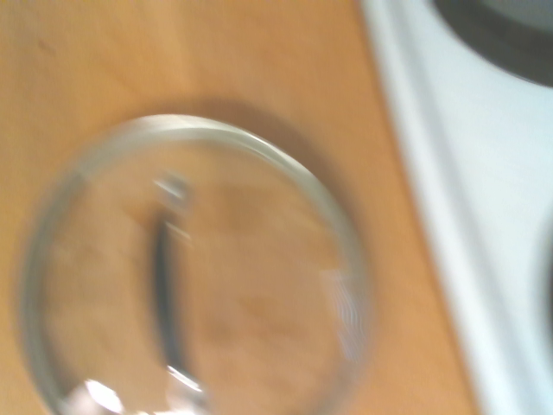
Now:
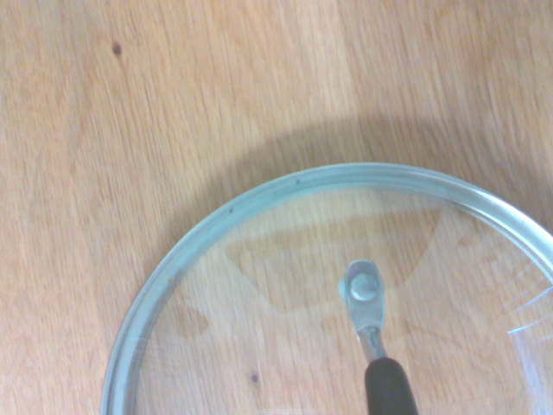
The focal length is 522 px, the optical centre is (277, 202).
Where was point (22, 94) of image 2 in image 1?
[12, 80]
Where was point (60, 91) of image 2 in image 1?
[37, 78]
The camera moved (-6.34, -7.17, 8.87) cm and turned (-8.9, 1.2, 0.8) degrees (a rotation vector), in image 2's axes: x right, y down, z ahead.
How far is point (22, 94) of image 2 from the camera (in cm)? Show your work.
Match in image 1: (12, 80)
Lens distortion: small
Corrected for the turn = (12, 80) rotated by (8.9, -1.2, -0.8) degrees = (-18, -7)
Shift in y = -7 − 94 = -101 px
Pixels from centre = -7 − 202 = -209 px
Depth = (focal length × move down − pixels from centre × move ahead) / shift = (522 × (-7.17) − (-209) × 8.87) / (-101) = (-3742.74 − (-1853.83)) / (-101) = -1888.91 / (-101) = 18.7 cm
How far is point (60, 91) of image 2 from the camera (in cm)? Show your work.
Match in image 1: (37, 78)
Lens distortion: small
Corrected for the turn = (37, 78) rotated by (8.9, -1.2, -0.8) degrees = (8, -10)
Shift in y = -10 − 91 = -101 px
Pixels from centre = -10 − 202 = -212 px
Depth = (focal length × move down − pixels from centre × move ahead) / shift = (522 × (-7.17) − (-212) × 8.87) / (-101) = (-3742.74 − (-1880.44)) / (-101) = -1862.3 / (-101) = 18.4 cm
